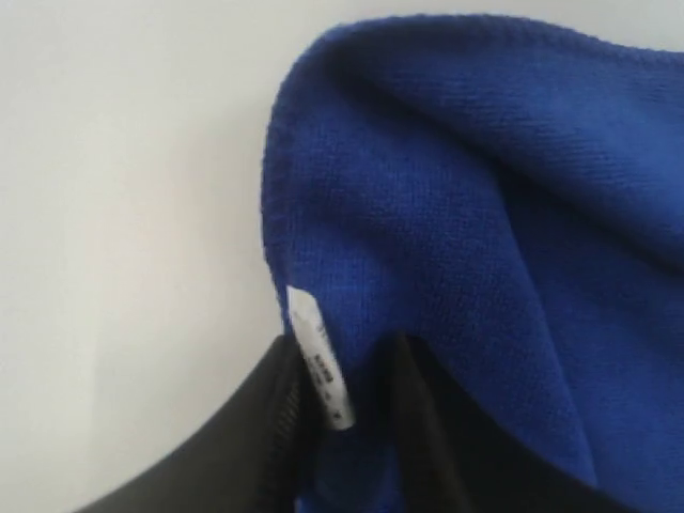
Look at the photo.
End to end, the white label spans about 1.2 in.
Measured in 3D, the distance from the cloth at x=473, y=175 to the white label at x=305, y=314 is 2.0 in.
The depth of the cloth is 4.7 in.
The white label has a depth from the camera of 4.1 in.
